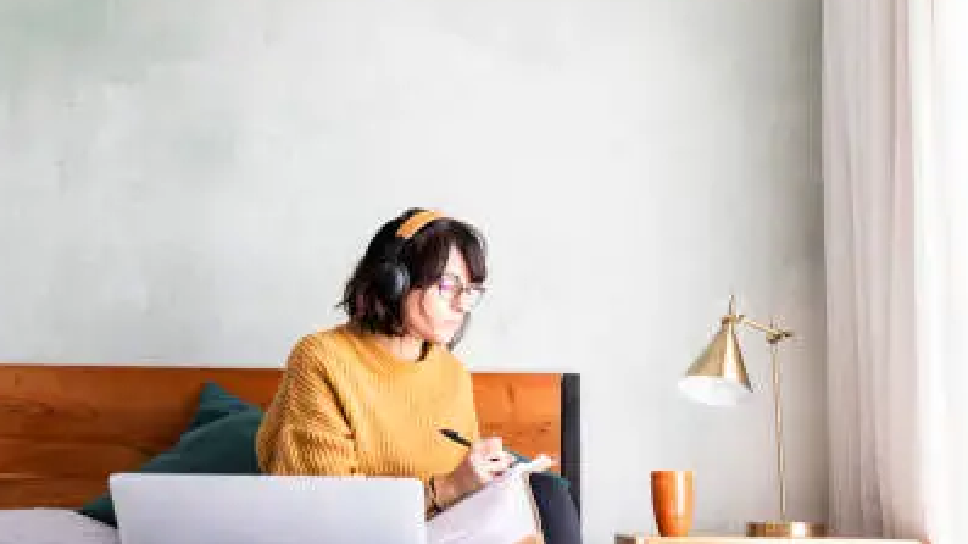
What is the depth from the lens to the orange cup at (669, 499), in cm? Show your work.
Edge pixels: (672, 469), (672, 536)
Physical size across the line of sight ≈ 14.5 cm
Size in the image = 536 - 469 = 67 px
Focal length ≈ 1120 px
Depth = focal length · physical size / size in the image = 1120 · 14.5 / 67 = 242.4 cm
